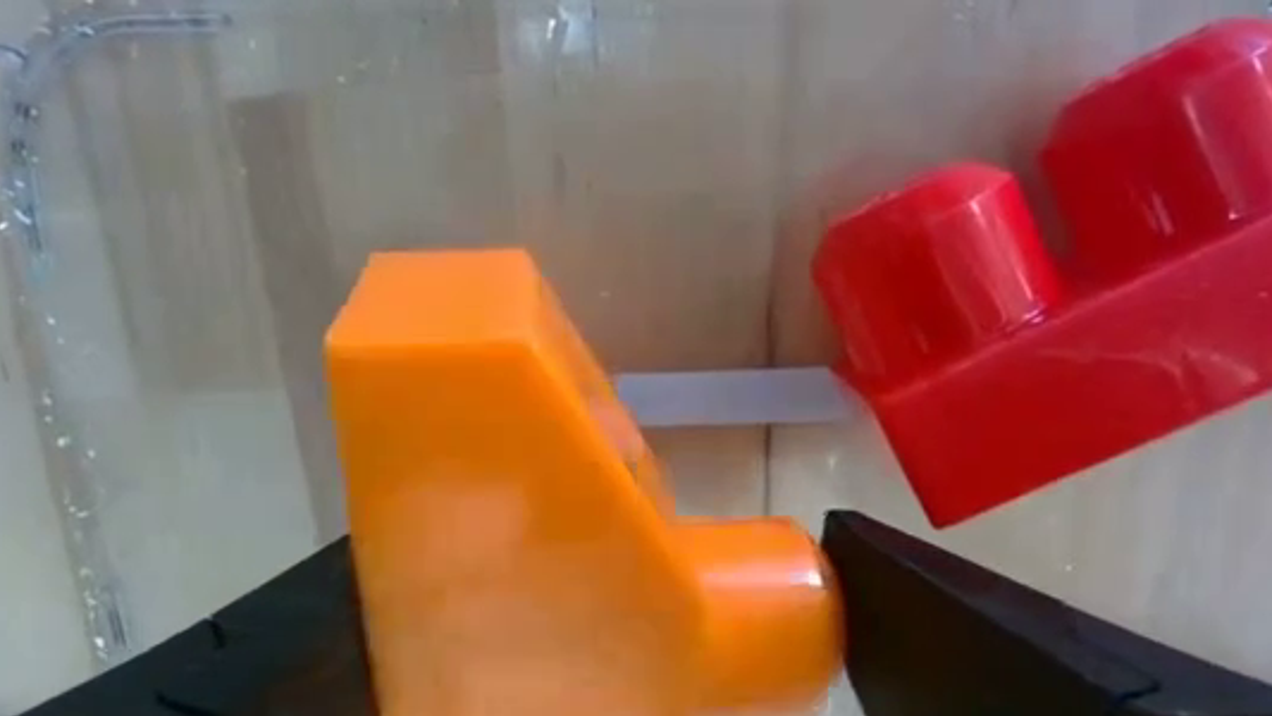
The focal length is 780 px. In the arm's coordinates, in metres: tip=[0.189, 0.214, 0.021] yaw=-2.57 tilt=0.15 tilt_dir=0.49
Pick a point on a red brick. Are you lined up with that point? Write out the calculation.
Red brick: at (1089, 263)
Where the gripper would land: (636, 559)
Gap right in the image ≈ 0.055 m
Gap up in the image ≈ 0.041 m
Image right, in the arm's axes = (cos(yaw), sin(yaw)) = (cos(-2.57), sin(-2.57)) = (-0.841, -0.541)
Image up, in the arm's axes = (-sin(yaw), cos(yaw)) = (0.541, -0.841)
Move = gap right × image right + gap up × image up = 0.055 × (-0.841, -0.541) + 0.041 × (0.541, -0.841) = (-0.024, -0.064) m
Goal = tip + move = (0.189, 0.214) + (-0.024, -0.064) = (0.165, 0.150) m
Length of the move = √((-0.024)² + (-0.064)²) = 0.068 m
Lined up (within 0.02 m)? 0.068 ≥ 0.02, so no
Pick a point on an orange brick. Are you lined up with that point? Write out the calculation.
Orange brick: at (490, 526)
Where the gripper would land: (636, 559)
Gap right in the image ≈ -0.013 m
Gap up in the image ≈ 0.019 m
Image right, in the arm's axes = (cos(yaw), sin(yaw)) = (cos(-2.57), sin(-2.57)) = (-0.841, -0.541)
Image up, in the arm's axes = (-sin(yaw), cos(yaw)) = (0.541, -0.841)
Move = gap right × image right + gap up × image up = -0.013 × (-0.841, -0.541) + 0.019 × (0.541, -0.841) = (0.021, -0.009) m
Goal = tip + move = (0.189, 0.214) + (0.021, -0.009) = (0.210, 0.205) m
Length of the move = √(0.021² + (-0.009)²) = 0.023 m
Lined up (within 0.02 m)? 0.023 ≥ 0.02, so no
